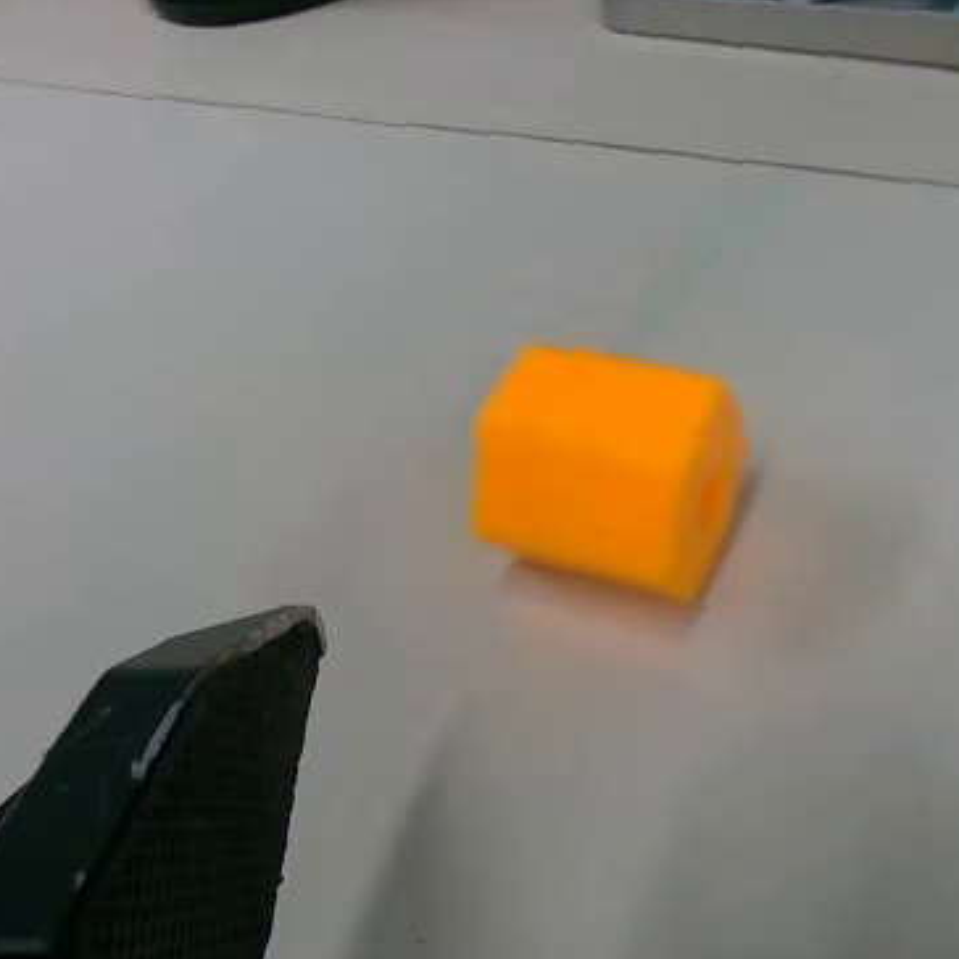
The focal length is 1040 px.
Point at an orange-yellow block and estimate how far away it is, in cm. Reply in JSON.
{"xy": [609, 467], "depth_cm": 12.7}
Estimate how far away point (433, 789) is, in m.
0.133
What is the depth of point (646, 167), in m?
0.234
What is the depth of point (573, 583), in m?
0.152
